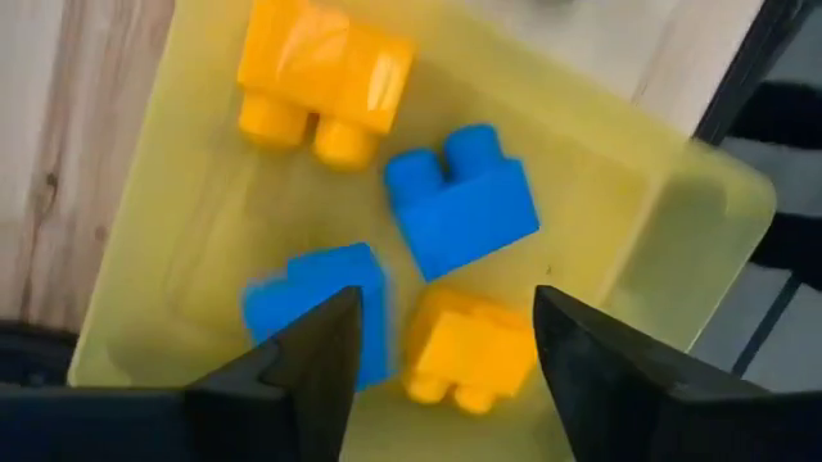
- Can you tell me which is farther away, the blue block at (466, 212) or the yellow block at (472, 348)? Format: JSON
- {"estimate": "yellow block"}
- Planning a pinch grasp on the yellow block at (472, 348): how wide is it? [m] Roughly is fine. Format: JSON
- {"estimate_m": 0.07}
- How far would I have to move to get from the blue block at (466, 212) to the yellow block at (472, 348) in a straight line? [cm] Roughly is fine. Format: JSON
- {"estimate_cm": 8}
